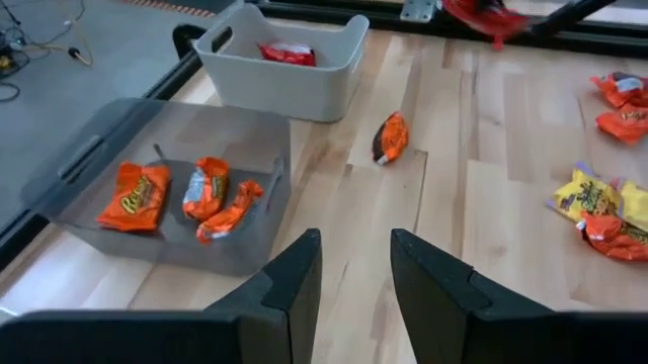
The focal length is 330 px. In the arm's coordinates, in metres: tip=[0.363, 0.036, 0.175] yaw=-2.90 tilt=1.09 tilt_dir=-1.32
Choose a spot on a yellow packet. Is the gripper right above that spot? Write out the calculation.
Yellow packet: pixel (585, 195)
Where the gripper would land: below the image
Gap right in the image ≈ 0.242 m
Gap up in the image ≈ 0.150 m
Image right, in the arm's axes = (cos(yaw), sin(yaw)) = (cos(-2.90), sin(-2.90)) = (-0.971, -0.239)
Image up, in the arm's axes = (-sin(yaw), cos(yaw)) = (0.239, -0.971)
Move = gap right × image right + gap up × image up = 0.242 × (-0.971, -0.239) + 0.150 × (0.239, -0.971) = (-0.199, -0.203) m
Target = tip + move = (0.363, 0.036) + (-0.199, -0.203) = (0.164, -0.167) m
Distance to move = √((-0.199)² + (-0.203)²) = 0.284 m
Lined up (within 0.02 m)? 0.284 ≥ 0.02, so no
